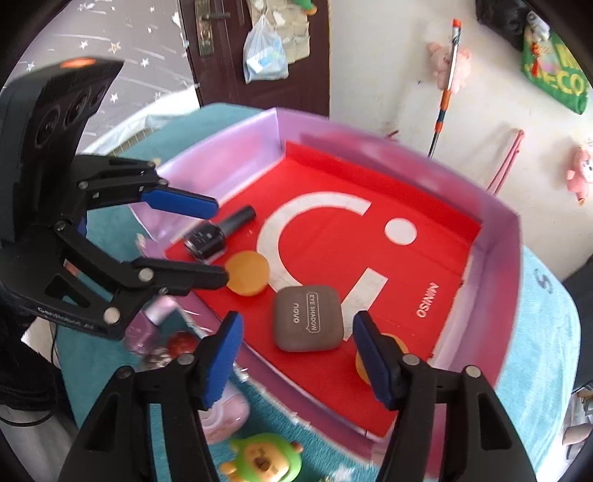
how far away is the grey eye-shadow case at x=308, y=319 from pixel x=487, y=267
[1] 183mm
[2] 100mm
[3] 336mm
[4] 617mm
[1]
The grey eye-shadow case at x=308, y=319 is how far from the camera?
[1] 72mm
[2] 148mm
[2]
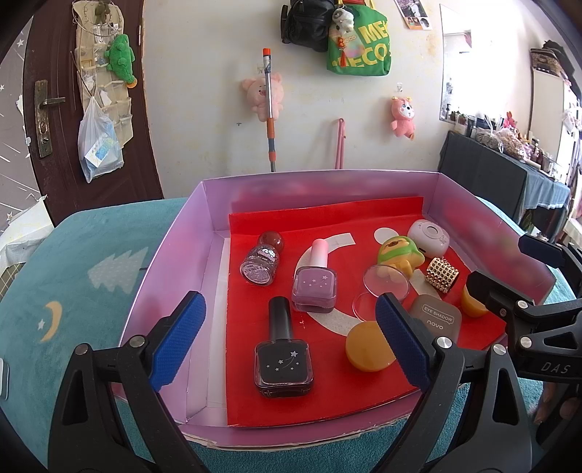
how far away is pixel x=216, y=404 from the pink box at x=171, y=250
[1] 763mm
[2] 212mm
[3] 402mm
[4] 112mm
[4]
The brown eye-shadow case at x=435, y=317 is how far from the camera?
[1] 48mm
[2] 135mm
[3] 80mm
[2]
